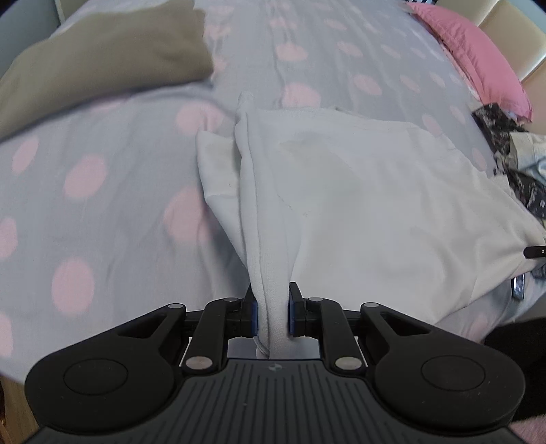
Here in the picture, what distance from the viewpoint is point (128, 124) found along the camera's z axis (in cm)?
31.1

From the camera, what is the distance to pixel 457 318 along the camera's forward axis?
0.32 metres

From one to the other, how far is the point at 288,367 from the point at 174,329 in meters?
0.04

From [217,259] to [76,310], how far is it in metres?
0.19

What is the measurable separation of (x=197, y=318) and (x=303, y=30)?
2.210ft

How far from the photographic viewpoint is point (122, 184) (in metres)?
0.28

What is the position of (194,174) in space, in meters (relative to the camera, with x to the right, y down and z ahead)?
(-0.098, -0.066, 0.306)

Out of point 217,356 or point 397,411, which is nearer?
point 397,411

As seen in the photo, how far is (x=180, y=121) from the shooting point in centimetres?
32.6

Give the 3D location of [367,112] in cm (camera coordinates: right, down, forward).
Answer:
(17.7, -21.4, 41.7)

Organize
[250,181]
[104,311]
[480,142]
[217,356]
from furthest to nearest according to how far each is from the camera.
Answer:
1. [480,142]
2. [104,311]
3. [250,181]
4. [217,356]

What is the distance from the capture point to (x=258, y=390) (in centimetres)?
5.1

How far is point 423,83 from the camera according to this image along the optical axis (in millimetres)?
536

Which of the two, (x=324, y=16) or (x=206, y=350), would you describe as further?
(x=324, y=16)

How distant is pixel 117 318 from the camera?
235mm

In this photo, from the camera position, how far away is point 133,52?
0.29 meters

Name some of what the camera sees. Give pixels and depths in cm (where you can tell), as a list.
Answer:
- pink pillow (478,58)
- folded olive-tan garment (102,61): 27.5 cm
- white garment (358,191)

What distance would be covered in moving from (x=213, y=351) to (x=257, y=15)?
0.72 m
